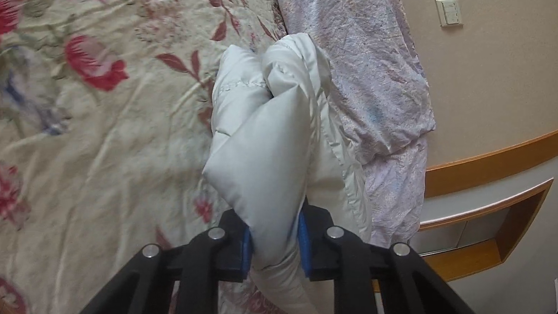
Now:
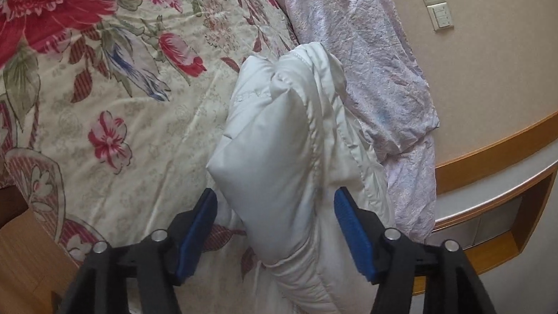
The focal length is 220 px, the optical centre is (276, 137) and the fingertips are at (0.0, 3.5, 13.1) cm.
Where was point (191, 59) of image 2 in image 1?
[107, 66]
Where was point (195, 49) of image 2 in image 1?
[116, 50]
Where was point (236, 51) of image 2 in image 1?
[184, 43]
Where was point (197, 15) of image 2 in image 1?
[129, 3]
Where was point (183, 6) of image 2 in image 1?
out of view
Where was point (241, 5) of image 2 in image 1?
out of view
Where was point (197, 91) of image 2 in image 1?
[110, 110]
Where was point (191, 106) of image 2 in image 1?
[99, 133]
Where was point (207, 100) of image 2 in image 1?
[123, 120]
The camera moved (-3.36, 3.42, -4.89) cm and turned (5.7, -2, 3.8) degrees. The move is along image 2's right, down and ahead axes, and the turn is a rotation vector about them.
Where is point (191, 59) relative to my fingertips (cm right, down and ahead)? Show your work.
Same point in image 1: (107, 66)
Lens distortion: too large to triangulate
Depth ≈ 15.2 cm
Right of the camera ≈ -6.6 cm
Down from the camera ≈ -6.0 cm
Offset = (right, down, depth) − fingertips = (-6.6, -6.0, 15.2) − (0.0, 3.5, 13.1) = (-6.6, -9.5, 2.1) cm
Between the fingers? no
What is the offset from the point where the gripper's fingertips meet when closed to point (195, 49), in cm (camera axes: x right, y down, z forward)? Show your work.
Same point in image 1: (116, 50)
Lens distortion: too large to triangulate
Depth ≈ 15.9 cm
Right of the camera ≈ -6.6 cm
Down from the camera ≈ -7.2 cm
Offset = (right, down, depth) − fingertips = (-6.6, -7.2, 15.9) − (0.0, 3.5, 13.1) = (-6.6, -10.7, 2.8) cm
Between the fingers? no
